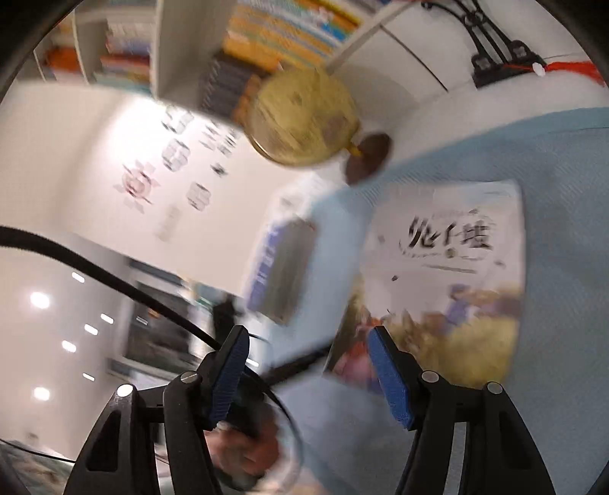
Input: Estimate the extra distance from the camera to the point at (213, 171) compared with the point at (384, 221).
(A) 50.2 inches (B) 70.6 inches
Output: (A) 50.2 inches
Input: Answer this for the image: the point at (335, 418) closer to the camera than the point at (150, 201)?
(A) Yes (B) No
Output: (A) Yes
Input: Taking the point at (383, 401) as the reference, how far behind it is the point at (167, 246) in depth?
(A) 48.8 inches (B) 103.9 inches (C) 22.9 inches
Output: (A) 48.8 inches
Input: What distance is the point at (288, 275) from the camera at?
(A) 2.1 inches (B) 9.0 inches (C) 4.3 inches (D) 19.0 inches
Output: (D) 19.0 inches
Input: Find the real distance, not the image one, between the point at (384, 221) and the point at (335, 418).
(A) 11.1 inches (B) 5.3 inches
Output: (A) 11.1 inches
